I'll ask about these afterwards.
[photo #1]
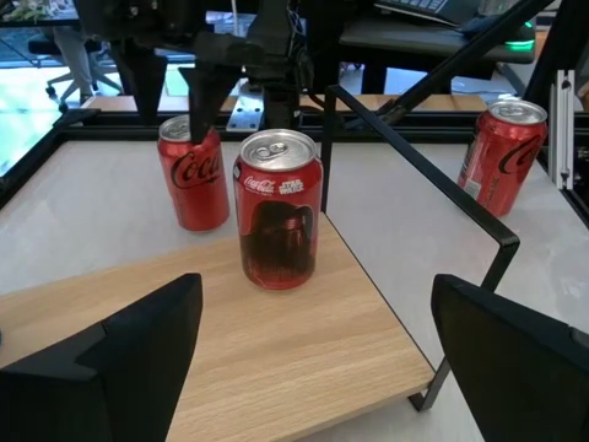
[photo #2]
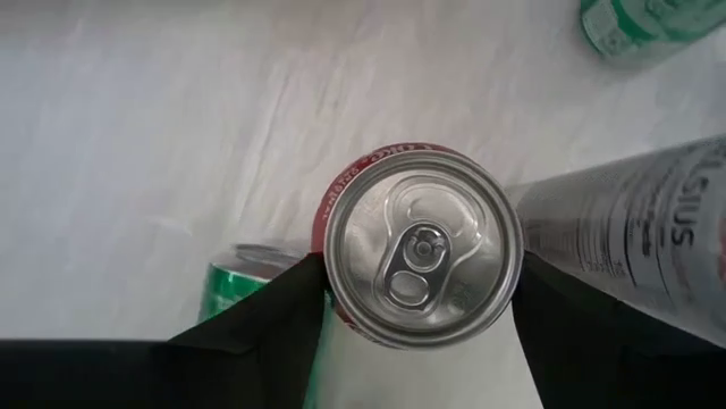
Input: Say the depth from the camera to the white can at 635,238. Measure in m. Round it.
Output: Approx. 0.09 m.
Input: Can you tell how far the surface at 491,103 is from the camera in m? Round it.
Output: Approx. 0.22 m.
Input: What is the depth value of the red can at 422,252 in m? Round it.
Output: Approx. 0.10 m.
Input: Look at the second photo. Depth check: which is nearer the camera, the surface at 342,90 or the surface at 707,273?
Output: The surface at 707,273.
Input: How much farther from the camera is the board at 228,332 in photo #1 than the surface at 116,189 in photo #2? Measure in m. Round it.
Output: 0.08 m.
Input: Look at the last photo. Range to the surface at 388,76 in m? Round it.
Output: Approx. 0.22 m.
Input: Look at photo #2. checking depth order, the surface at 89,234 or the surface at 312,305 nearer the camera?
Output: The surface at 312,305.
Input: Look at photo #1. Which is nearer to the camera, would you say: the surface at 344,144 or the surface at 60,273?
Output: The surface at 60,273.
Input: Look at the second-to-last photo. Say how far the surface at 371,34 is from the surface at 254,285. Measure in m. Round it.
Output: Approx. 0.66 m.
